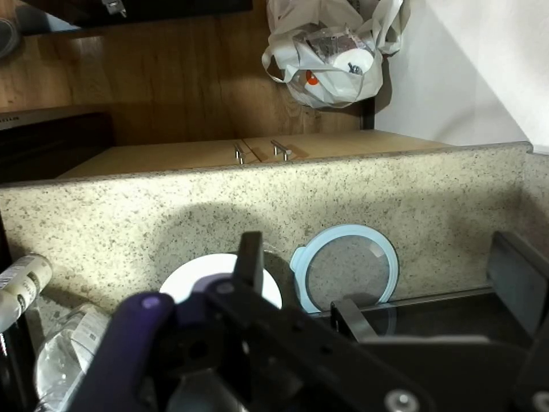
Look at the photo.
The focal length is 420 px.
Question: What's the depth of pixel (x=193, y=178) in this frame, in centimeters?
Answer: 72.8 centimeters

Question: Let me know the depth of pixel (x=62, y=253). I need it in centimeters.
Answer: 72.4 centimeters

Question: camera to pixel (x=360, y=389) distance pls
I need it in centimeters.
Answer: 7.2 centimeters

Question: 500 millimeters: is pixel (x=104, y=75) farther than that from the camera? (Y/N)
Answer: Y

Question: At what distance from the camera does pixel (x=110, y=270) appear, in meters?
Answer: 0.743 meters

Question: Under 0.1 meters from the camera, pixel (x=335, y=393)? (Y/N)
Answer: Y

